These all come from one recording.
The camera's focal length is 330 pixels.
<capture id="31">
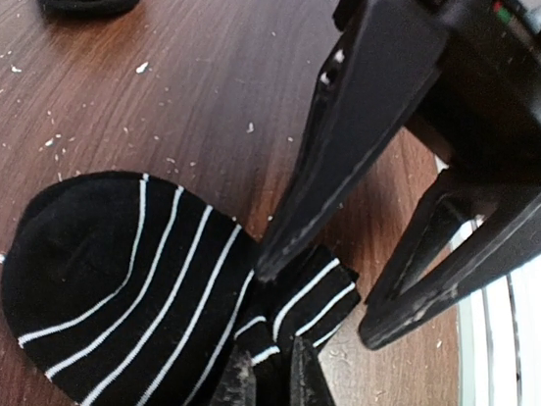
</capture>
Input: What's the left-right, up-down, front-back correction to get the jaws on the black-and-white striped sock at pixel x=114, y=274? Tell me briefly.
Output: 5.1 cm to the left, 2.0 cm up and 1.1 cm forward, relative to the hand.
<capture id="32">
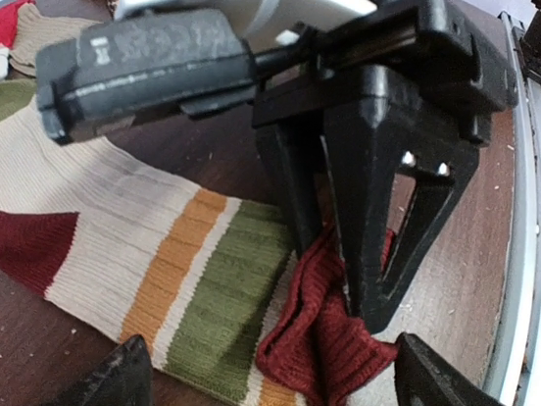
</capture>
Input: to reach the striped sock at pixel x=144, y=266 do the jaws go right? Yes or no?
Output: No
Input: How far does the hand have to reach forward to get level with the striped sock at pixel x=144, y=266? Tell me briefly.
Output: 3.9 cm from the fingertips.
